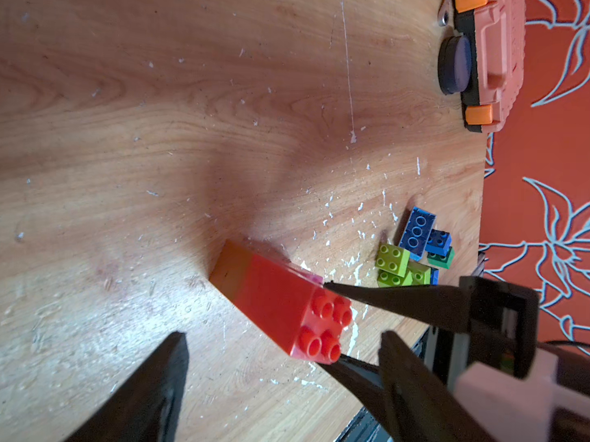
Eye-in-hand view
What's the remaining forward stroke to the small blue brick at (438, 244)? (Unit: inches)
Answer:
8.7 inches
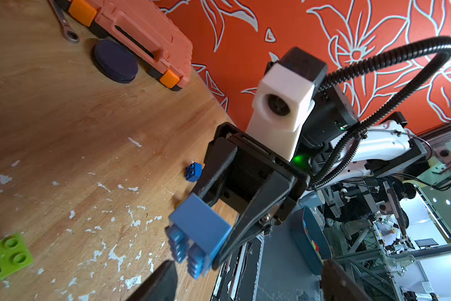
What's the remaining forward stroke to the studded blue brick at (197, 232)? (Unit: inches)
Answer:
1.1 inches
